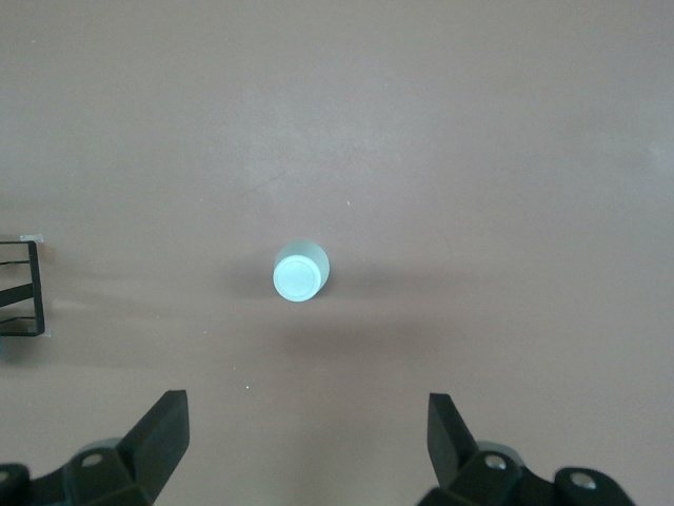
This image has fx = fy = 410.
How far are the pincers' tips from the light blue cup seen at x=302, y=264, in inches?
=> 12.4
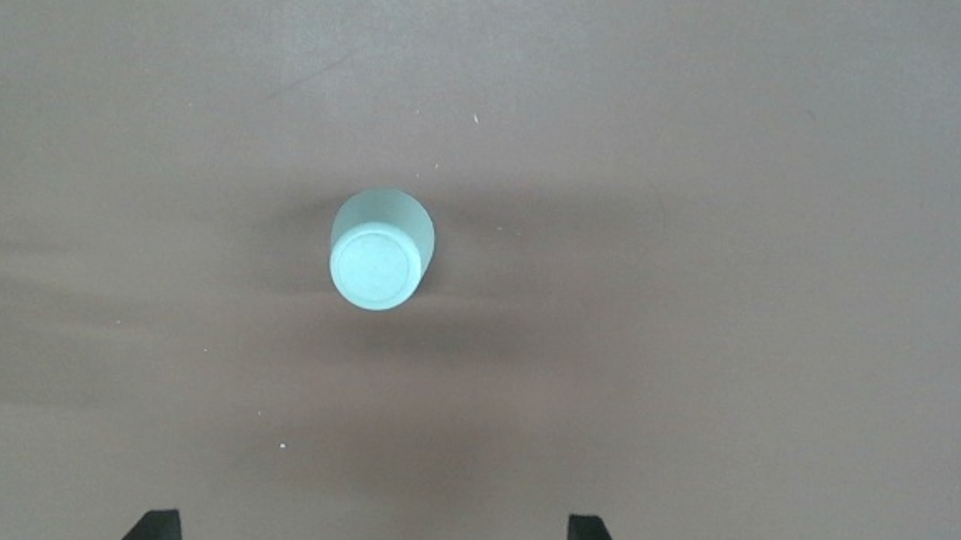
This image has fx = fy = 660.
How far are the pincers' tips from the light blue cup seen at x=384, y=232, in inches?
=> 9.8
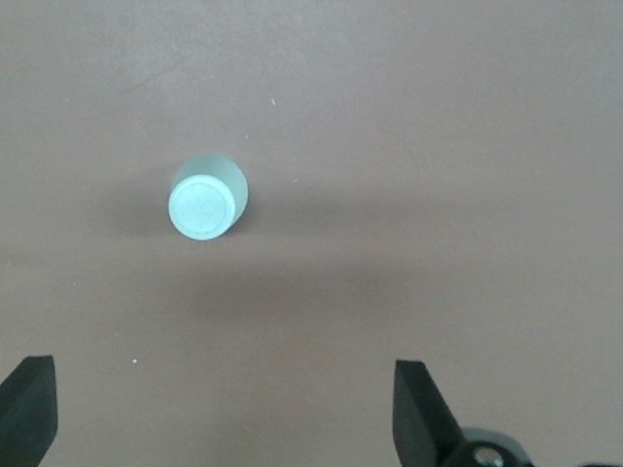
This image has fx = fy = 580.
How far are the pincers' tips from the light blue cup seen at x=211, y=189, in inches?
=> 12.6
